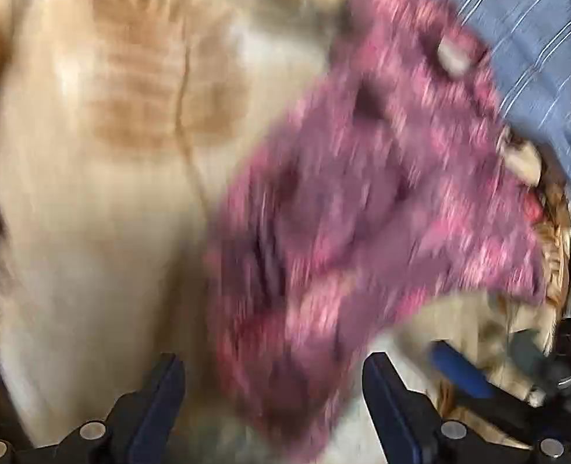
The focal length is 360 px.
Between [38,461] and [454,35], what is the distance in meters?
0.53

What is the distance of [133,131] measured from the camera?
153 millimetres

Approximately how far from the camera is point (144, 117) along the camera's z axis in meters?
0.16

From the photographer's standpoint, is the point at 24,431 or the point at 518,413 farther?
the point at 518,413

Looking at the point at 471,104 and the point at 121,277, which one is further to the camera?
the point at 471,104

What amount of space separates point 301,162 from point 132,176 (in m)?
0.08

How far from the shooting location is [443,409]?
0.805 ft

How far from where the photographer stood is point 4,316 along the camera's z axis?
10.2 centimetres

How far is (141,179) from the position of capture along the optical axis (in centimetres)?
15.0

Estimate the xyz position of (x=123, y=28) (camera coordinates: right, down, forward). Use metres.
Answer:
(-0.090, -0.118, 0.165)

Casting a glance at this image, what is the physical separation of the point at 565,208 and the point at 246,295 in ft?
2.11

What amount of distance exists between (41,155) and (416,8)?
420mm

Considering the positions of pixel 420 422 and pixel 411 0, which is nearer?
pixel 420 422

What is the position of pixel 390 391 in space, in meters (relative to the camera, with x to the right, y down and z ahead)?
(0.030, 0.044, 0.090)

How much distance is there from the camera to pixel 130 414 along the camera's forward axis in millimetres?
76

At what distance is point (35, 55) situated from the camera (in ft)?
0.43

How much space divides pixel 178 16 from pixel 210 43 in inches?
1.20

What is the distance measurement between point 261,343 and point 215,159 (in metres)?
0.09

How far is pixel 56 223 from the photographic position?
0.12m

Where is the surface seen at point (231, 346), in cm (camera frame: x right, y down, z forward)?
(-2.3, 4.8, 14.5)

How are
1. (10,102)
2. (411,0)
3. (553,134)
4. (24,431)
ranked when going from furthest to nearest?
1. (553,134)
2. (411,0)
3. (10,102)
4. (24,431)

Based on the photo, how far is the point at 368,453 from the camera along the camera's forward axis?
20.0 cm

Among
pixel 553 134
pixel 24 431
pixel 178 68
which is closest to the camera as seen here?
pixel 24 431
